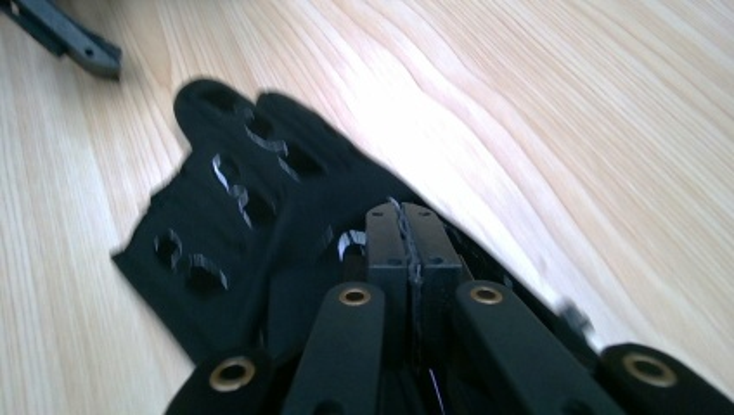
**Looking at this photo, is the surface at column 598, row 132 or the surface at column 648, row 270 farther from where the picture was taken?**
surface at column 598, row 132

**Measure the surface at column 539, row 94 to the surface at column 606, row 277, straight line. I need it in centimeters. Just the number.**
9.0

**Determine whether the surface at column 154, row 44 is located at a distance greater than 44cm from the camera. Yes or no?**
no

